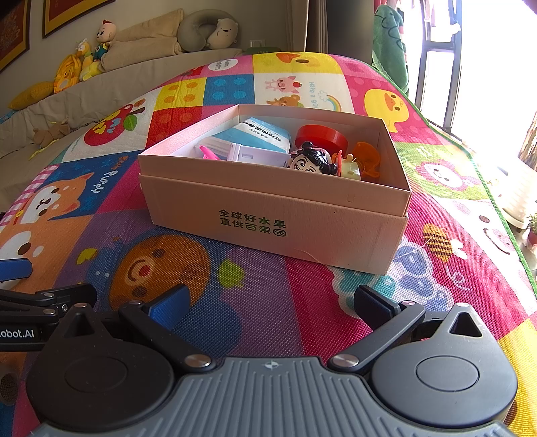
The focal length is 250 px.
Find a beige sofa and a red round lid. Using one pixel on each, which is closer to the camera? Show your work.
Beige sofa: at (141, 74), depth ≈ 95.1 cm
Red round lid: at (322, 134), depth ≈ 26.2 cm
Compare the depths: 26.2 < 95.1
Closer to the camera: red round lid
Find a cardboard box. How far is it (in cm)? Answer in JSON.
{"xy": [269, 222], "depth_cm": 16.8}
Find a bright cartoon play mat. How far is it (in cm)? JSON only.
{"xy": [255, 303], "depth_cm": 15.3}
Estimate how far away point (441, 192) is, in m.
0.289
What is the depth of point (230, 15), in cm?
94.8
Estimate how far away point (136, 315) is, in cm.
7.4
